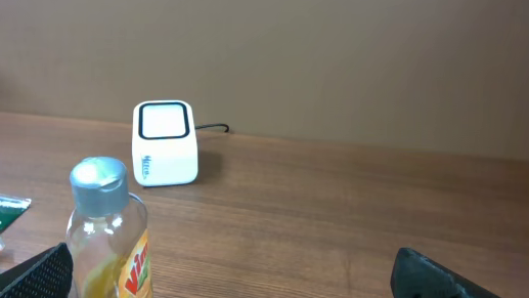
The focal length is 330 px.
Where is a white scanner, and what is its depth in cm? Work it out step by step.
Position in the image: (166, 159)
Edge pixels: (132, 144), (196, 141)
Size in the image = sqrt((196 - 132)^2 + (144 - 141)^2) = 64 px
Real size ≈ 8.7 cm
Depth = focal length * real size / size in the image = 330 * 8.7 / 64 = 44.9 cm
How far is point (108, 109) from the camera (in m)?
0.672
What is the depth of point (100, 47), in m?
0.618
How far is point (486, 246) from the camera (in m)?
0.380
